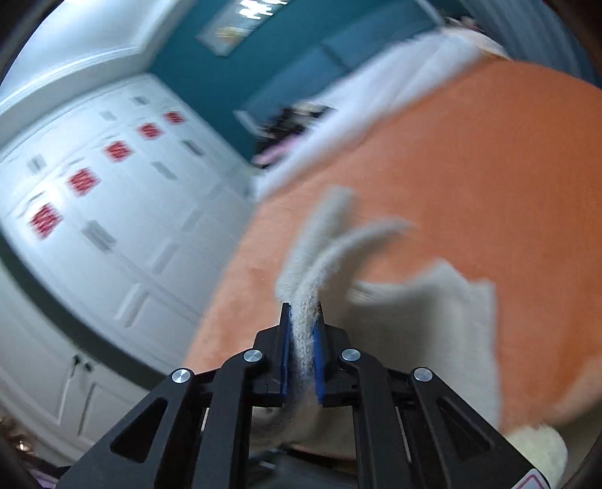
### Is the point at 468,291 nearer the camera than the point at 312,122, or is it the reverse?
point at 468,291

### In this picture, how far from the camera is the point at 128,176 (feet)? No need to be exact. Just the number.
4

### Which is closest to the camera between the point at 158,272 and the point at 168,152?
point at 158,272

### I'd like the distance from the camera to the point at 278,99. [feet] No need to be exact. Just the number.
5

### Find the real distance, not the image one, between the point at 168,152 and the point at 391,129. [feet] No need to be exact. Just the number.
6

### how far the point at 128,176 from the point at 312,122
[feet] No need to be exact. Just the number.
4

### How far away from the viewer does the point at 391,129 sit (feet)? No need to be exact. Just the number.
3

